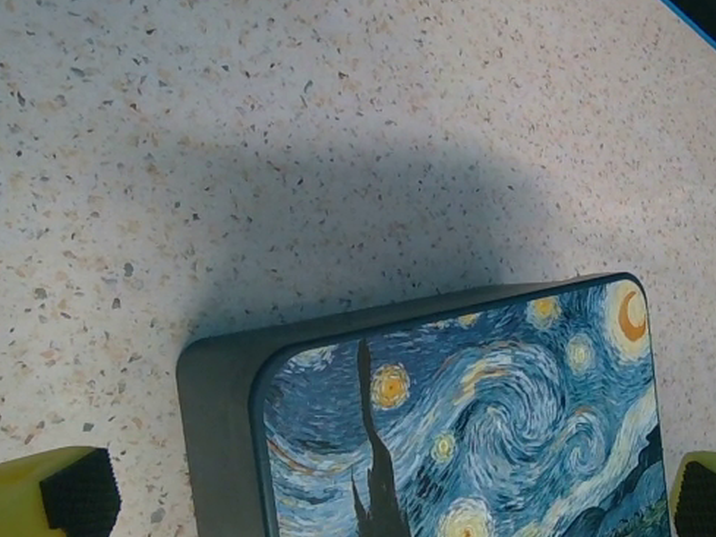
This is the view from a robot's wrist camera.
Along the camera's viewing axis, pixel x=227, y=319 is 21 centimetres out.
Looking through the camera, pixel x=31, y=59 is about 18 centimetres away.
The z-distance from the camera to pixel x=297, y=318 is 23 centimetres.
